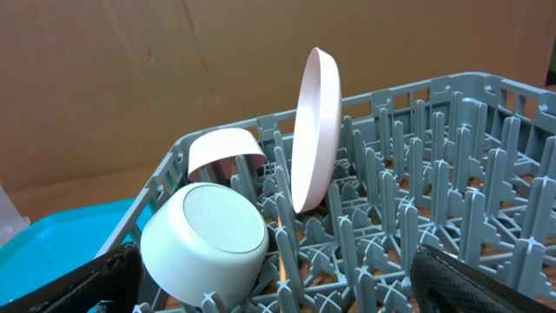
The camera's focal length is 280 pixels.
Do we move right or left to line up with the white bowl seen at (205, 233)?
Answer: Left, judging by the image.
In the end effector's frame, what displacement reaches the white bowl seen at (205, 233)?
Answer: Move the gripper 58mm to the left, 84mm down and 112mm forward.
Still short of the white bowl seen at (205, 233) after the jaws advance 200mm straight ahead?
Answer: no
